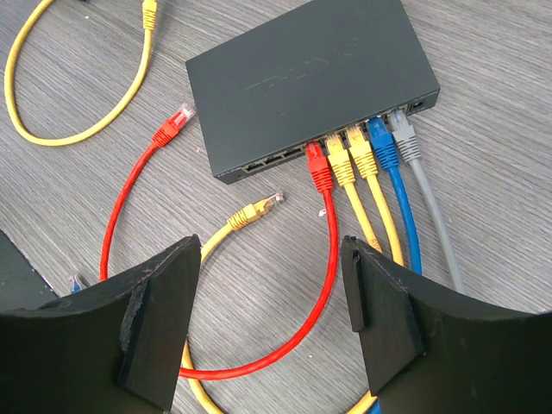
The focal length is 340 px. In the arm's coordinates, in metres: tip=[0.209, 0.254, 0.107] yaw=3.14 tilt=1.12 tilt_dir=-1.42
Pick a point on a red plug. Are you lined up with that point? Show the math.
Red plug: at (319, 167)
Going straight down, the gripper lands at: (312, 260)
Gap right in the picture: about 0.010 m
Gap up in the picture: about 0.060 m
Picture right, in the arm's axes = (cos(yaw), sin(yaw)) = (cos(3.14), sin(3.14)) = (-1.000, 0.002)
Picture up, in the arm's axes = (-sin(yaw), cos(yaw)) = (-0.002, -1.000)
Move = gap right * picture right + gap up * picture up = 0.010 * (-1.000, 0.002) + 0.060 * (-0.002, -1.000) = (-0.010, -0.060) m
Goal = tip + move = (0.209, 0.254) + (-0.010, -0.060) = (0.199, 0.194) m
Length of the move = sqrt((-0.010)^2 + (-0.060)^2) = 0.061 m
Lined up (within 0.02 m)? 0.061 >= 0.02, so no
